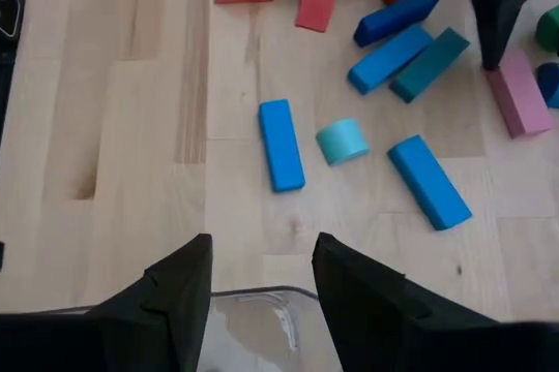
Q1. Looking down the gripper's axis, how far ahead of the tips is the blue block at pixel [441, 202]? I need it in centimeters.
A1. The blue block at pixel [441, 202] is 14.1 cm ahead.

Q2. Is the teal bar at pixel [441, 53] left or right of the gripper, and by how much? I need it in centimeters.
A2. Roughly 16.5 cm right.

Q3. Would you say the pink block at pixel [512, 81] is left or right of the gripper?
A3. The pink block at pixel [512, 81]? right.

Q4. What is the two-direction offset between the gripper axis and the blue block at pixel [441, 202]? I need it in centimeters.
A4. In the gripper frame, pointing the fingers straight at the blue block at pixel [441, 202] calls for a shift of 14.6 cm right and 4.5 cm down.

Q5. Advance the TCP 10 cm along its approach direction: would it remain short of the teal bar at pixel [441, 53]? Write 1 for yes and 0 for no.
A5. 1

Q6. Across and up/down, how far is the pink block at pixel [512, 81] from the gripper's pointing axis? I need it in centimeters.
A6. The sideways and vertical offset from the gripper's axis to the pink block at pixel [512, 81] is 21.9 cm right and 4.1 cm up.

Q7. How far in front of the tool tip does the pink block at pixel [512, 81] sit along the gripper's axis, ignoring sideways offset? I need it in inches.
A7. That'd be 7.7 in.

